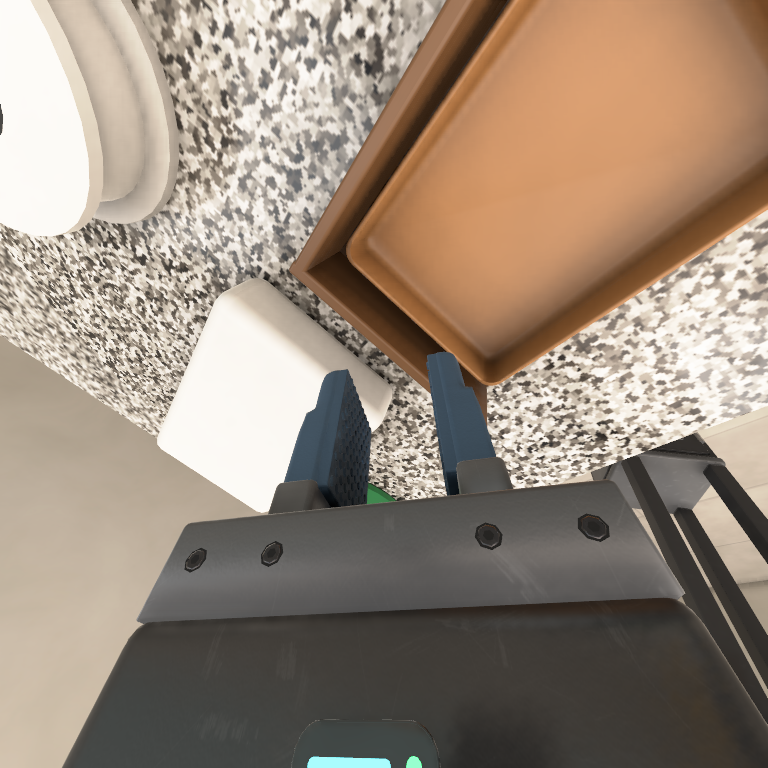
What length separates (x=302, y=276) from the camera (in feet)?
0.574

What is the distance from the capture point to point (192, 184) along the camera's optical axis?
0.722 feet

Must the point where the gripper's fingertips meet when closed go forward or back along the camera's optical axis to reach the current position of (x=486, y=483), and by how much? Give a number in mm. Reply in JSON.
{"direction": "back", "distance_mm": 61}

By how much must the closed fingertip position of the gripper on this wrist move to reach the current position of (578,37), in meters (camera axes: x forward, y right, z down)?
(0.002, 0.078, -0.154)

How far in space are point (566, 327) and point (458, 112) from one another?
0.127 m

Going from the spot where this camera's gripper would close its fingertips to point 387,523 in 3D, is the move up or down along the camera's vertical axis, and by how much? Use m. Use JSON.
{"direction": "down", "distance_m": 0.023}

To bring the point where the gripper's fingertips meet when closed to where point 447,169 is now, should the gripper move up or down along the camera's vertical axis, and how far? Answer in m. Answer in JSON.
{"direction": "up", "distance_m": 0.124}

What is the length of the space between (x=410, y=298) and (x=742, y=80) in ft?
0.547

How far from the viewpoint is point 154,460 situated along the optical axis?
1191mm

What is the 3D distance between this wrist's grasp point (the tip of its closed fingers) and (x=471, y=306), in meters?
0.111

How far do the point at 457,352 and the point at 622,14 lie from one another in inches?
6.28

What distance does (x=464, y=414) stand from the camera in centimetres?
8.9

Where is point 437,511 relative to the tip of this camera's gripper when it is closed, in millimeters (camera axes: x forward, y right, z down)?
(-69, 6, 20)

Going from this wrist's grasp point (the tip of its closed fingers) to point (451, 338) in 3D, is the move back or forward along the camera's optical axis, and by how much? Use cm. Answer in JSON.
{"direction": "forward", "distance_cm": 7.9}

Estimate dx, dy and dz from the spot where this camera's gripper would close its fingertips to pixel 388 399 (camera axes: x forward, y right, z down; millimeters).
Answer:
(125, -1, 7)

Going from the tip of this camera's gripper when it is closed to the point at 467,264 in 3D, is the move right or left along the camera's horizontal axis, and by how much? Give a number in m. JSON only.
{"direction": "right", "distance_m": 0.048}

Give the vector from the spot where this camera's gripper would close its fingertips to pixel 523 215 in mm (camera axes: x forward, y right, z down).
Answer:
(42, 73, -100)

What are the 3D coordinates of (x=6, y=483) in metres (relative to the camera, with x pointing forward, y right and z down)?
(0.927, -1.134, 0.299)

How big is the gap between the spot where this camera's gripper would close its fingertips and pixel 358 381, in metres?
0.113

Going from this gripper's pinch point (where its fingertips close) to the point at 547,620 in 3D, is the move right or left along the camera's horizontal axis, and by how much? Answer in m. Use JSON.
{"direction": "right", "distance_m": 0.019}
